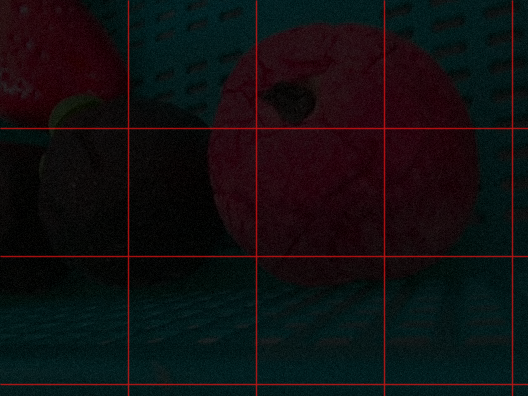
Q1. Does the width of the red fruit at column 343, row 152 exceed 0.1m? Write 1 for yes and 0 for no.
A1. 0

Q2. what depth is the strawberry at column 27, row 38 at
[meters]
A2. 0.177

